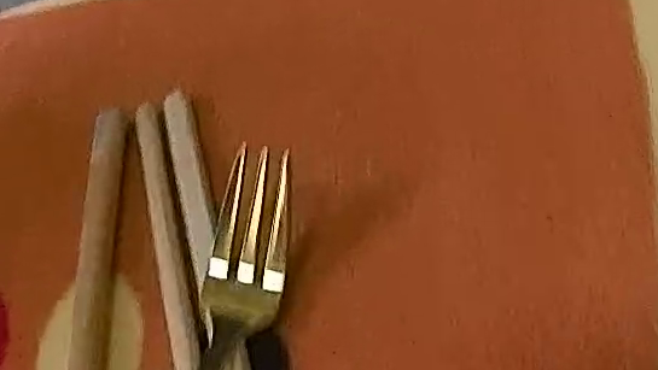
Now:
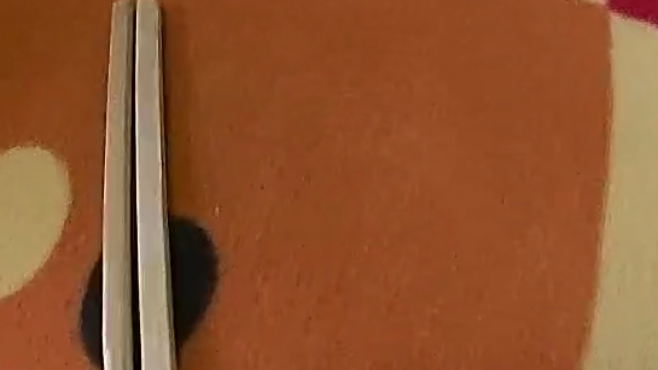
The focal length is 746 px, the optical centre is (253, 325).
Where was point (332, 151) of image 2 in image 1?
[375, 206]
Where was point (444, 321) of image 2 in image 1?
[515, 354]
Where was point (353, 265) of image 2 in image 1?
[416, 319]
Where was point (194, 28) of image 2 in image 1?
[220, 113]
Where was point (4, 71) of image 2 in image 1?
[57, 200]
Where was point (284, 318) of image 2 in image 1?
out of view
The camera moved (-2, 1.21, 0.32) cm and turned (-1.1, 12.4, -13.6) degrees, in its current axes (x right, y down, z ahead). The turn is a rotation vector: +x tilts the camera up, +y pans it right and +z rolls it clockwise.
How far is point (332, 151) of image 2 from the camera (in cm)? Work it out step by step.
Match in image 1: (375, 206)
Lens distortion: small
Without the rotation = (375, 206) rotated by (1.1, -12.4, 13.6) degrees = (240, 206)
Parallax in x = 240 − 332 = -92 px
Pixels from centre = 240 − 253 = -13 px
Depth = (focal length × move right − pixels from centre × move ahead) ÷ parallax = (746 × (-2) − (-13) × 0.32) ÷ (-92) = (-1492 − (-4.16)) ÷ (-92) = -1487.84 ÷ (-92) = 16.2 cm
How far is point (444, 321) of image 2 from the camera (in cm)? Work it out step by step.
Match in image 1: (515, 354)
Lens distortion: too large to triangulate
Estimated depth ≈ 14.4 cm
